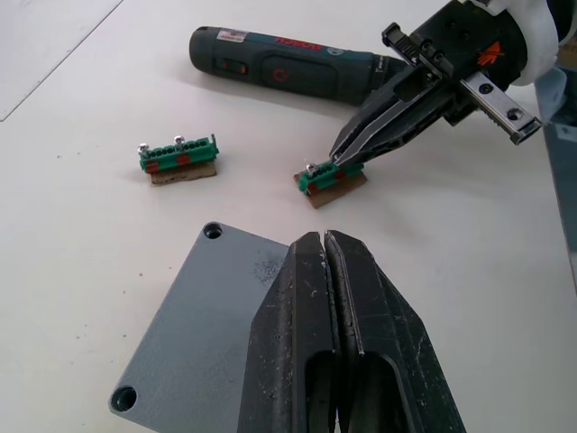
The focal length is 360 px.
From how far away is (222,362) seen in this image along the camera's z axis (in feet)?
0.385

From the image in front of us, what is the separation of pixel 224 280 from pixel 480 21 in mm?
180

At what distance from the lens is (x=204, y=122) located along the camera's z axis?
0.252 meters

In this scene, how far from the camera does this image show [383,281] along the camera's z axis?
0.241 feet

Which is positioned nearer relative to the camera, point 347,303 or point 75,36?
point 347,303

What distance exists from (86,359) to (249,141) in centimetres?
15.9

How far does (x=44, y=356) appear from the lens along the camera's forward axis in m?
0.161

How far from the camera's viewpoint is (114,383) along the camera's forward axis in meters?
0.158

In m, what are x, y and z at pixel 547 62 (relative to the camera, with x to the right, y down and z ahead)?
(0.139, -0.082, 0.187)

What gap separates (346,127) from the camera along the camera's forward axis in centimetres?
21.9

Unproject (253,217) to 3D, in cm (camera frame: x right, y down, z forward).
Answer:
(-2.1, 0.1, 21.3)

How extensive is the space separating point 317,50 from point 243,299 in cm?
19.0

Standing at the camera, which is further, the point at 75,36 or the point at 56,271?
the point at 75,36

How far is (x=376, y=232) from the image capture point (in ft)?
0.698

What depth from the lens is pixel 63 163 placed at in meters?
0.223

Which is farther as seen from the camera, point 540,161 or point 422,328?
point 540,161

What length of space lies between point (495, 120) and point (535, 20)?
55mm

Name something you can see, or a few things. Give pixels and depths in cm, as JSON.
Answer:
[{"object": "electric screwdriver", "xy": [288, 71], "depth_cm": 24.8}, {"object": "lid", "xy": [203, 328], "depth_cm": 12.3}]
